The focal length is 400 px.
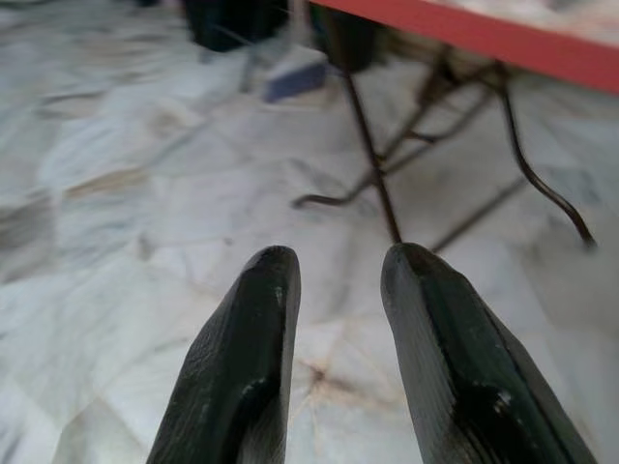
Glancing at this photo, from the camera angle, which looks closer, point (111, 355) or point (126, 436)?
point (126, 436)

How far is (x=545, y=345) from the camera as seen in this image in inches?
33.68

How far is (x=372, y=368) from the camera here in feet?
2.788

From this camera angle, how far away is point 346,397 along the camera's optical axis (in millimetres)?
816

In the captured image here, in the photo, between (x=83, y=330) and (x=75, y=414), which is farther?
(x=83, y=330)

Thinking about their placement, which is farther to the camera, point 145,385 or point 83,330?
point 83,330

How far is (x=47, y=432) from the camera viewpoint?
33.12 inches

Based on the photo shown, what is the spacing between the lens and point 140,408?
2.781ft

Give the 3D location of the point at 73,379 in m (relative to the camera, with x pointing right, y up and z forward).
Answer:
(-0.551, -0.339, 0.906)

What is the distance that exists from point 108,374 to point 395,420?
25.46 inches

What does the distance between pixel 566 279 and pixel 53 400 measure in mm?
1222

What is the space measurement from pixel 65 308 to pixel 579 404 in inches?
48.31

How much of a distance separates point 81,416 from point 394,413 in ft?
2.199

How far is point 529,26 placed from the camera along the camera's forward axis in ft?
0.653

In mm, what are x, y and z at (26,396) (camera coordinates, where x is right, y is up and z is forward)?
(-650, -373, 893)

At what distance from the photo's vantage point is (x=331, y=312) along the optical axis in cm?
94.7

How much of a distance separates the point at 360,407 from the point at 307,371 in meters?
0.135

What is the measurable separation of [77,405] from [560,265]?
1.176m

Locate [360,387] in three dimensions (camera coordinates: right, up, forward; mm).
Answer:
(101, -325, 826)

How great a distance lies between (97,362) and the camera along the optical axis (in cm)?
92.5

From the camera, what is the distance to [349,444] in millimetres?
757
